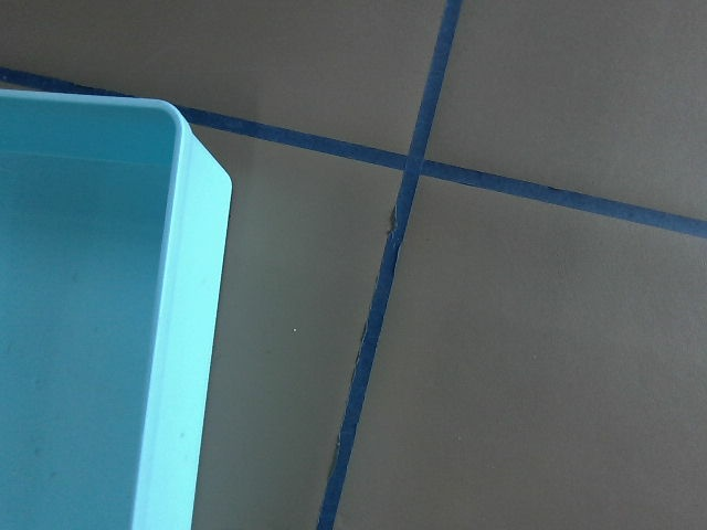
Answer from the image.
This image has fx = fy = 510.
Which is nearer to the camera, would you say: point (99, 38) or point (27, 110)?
point (27, 110)
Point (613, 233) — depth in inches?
12.5 inches
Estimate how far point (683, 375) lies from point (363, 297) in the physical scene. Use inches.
7.9 inches
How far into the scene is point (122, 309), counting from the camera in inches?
13.2 inches
